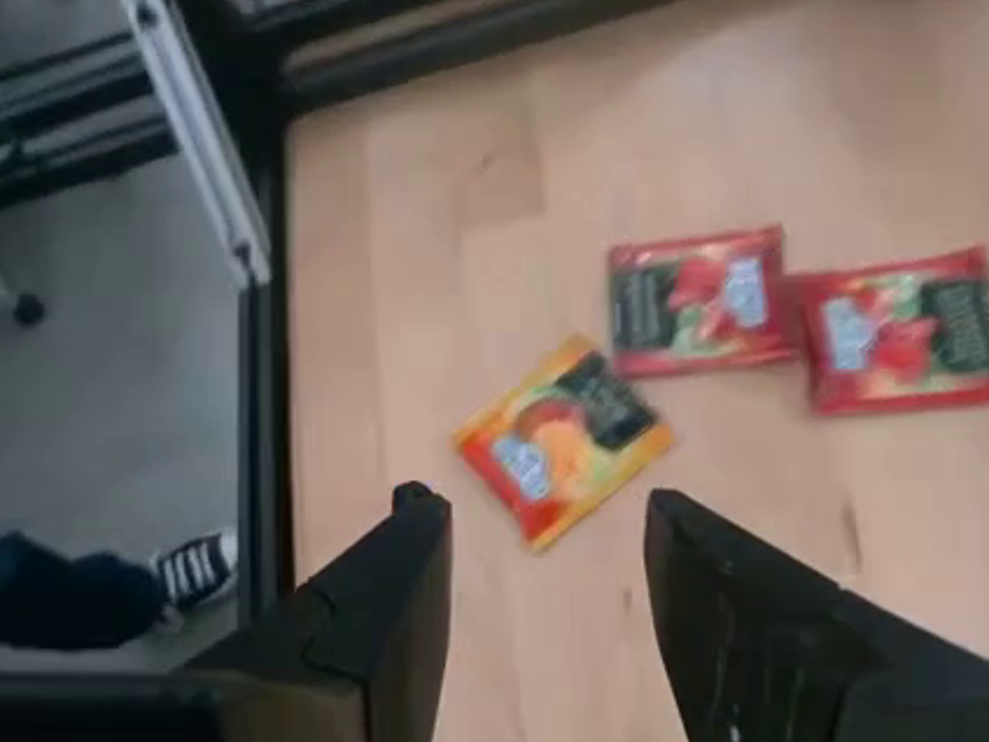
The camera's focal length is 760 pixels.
<question>sideways move needed to align with the red sachets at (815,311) in centimetres? Round it.</question>
<answer>right 13 cm</answer>
<question>If we only count the gripper's forward direction, how far is the red sachets from the fingertips in centimetres? Round it.</question>
<answer>22 cm</answer>
<question>Estimate how far the orange sachet sits to the left or right of the gripper tips. Report lengths in centimetres. Round it.</question>
<answer>right 2 cm</answer>
